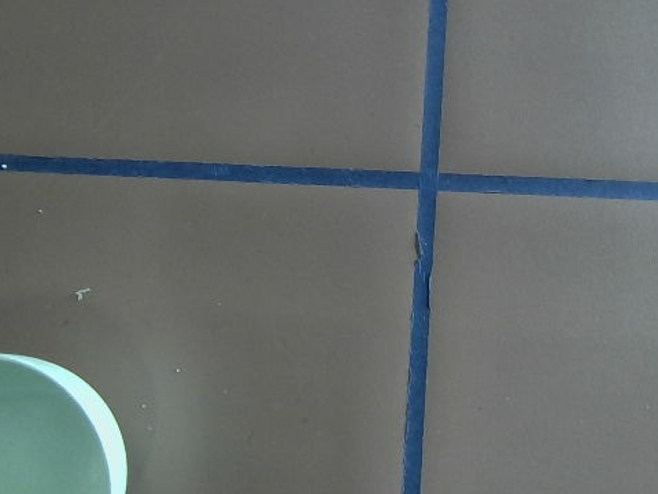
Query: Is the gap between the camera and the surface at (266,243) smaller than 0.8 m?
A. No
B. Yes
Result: B. Yes
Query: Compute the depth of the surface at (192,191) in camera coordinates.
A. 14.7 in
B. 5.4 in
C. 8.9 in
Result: A. 14.7 in
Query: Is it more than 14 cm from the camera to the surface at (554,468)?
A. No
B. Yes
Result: B. Yes
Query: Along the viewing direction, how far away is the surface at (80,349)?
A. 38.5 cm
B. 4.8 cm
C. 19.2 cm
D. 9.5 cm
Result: A. 38.5 cm
